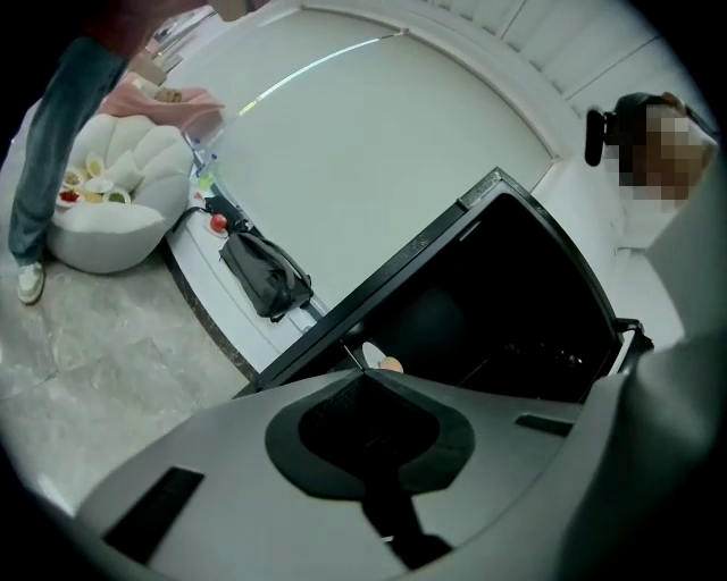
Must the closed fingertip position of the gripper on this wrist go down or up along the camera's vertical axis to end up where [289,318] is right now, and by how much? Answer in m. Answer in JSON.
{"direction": "down", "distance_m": 0.085}

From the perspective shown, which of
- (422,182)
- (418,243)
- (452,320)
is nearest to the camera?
(418,243)

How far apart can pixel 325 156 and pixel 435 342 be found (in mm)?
1010

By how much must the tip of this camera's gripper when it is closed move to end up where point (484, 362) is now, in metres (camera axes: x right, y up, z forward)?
(0.340, -0.162, 0.299)

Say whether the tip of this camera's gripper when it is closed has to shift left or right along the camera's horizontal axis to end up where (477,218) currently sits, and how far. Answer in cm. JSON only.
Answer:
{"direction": "right", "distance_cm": 14.7}

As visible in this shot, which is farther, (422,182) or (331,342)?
(422,182)

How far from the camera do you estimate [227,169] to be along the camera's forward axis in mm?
788

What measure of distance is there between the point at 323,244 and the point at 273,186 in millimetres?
450

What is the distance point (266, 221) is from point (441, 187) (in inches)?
37.37

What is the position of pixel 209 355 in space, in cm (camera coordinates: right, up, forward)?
(-71.5, -32.0, 61.4)

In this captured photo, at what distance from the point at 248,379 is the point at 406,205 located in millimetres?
1166

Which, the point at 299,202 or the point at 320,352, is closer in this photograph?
the point at 320,352

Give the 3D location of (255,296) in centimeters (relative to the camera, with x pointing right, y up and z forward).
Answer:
(-39.5, -3.4, 57.0)

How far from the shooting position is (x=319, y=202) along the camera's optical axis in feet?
2.665

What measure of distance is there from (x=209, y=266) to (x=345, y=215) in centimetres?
69.7

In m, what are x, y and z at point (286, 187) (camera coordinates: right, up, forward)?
(-0.408, 0.537, 0.805)

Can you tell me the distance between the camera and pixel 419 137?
2.445 feet

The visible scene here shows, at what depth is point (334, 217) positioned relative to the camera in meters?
0.820

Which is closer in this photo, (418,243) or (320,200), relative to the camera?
(418,243)

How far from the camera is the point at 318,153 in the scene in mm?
777

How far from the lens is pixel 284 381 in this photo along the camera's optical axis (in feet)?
0.704

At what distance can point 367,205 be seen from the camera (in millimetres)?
807

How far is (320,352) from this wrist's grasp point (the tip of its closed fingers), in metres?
0.120

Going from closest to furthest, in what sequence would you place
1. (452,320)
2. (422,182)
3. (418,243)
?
(418,243) < (452,320) < (422,182)

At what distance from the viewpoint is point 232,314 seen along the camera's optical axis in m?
0.660

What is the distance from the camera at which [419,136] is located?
0.744 meters

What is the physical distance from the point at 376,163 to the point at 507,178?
0.780 meters
